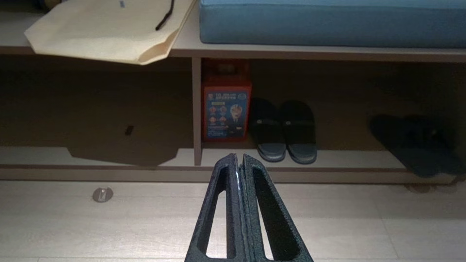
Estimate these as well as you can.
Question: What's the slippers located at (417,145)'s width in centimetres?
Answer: Approx. 26.2 cm.

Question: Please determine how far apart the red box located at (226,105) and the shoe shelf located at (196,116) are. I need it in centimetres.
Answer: Approx. 14.2 cm.

